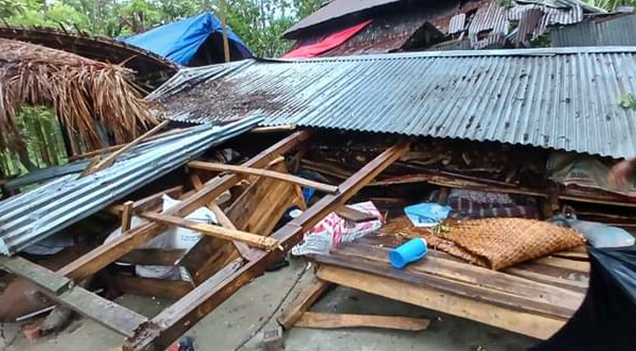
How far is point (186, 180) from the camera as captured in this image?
4.35 metres

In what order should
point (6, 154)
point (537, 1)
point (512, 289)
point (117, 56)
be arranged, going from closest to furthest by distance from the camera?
point (512, 289)
point (6, 154)
point (117, 56)
point (537, 1)

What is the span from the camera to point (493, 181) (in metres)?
3.87

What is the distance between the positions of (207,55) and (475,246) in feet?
33.3

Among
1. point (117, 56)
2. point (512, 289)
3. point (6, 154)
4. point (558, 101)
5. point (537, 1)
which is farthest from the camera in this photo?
point (537, 1)

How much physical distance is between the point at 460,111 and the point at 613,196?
4.74 ft

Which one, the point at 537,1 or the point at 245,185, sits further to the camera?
the point at 537,1

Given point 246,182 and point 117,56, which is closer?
point 246,182

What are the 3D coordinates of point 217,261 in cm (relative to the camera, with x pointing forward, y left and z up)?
(335, 82, -70)

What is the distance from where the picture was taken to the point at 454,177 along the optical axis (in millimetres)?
4023

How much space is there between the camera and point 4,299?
3.50 metres

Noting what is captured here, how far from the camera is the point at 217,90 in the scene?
248 inches

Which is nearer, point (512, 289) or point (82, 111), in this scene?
point (512, 289)

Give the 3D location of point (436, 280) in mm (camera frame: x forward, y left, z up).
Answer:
(2762, -802, -710)

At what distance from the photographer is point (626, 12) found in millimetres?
7262

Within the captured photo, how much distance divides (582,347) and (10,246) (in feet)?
10.5

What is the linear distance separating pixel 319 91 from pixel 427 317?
9.83ft

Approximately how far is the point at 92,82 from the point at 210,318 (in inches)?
112

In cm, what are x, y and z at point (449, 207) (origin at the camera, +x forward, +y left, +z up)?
(384, -124, -30)

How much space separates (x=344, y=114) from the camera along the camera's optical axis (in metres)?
4.32

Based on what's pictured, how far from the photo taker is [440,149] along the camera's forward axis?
4117 millimetres

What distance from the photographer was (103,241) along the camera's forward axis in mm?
3783

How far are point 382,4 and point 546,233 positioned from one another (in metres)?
8.84
